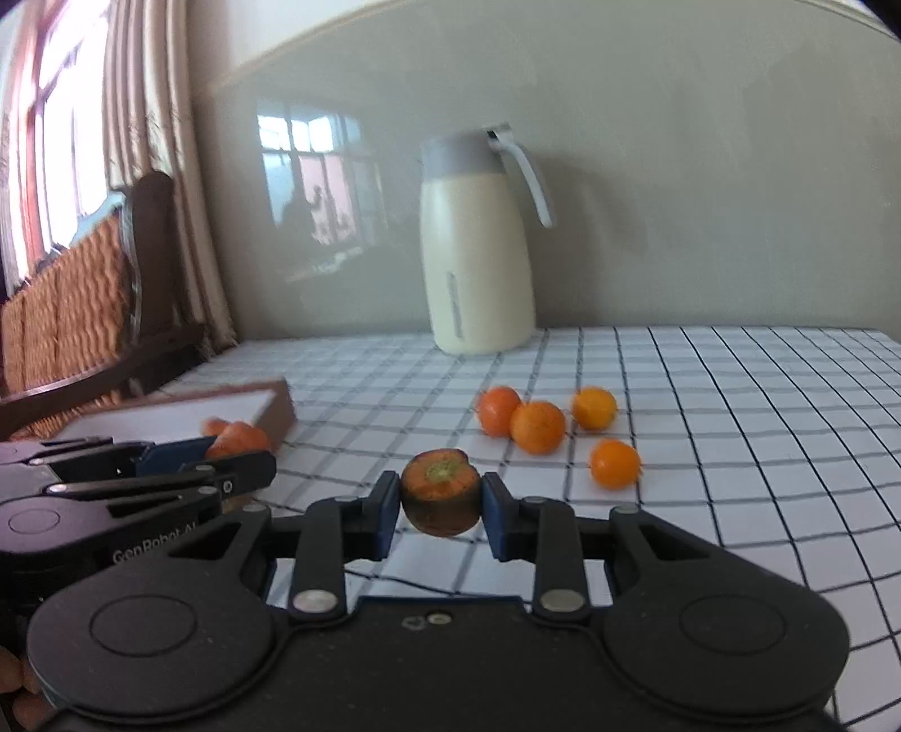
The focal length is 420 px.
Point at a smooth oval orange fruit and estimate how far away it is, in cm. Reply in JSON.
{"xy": [536, 423], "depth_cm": 28.5}
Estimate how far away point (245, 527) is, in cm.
7.8
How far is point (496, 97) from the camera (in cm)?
49.7
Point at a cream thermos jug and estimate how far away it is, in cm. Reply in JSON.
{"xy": [477, 268], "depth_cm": 46.6}
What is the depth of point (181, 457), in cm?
17.5
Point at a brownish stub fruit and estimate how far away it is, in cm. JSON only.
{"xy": [439, 483], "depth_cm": 12.7}
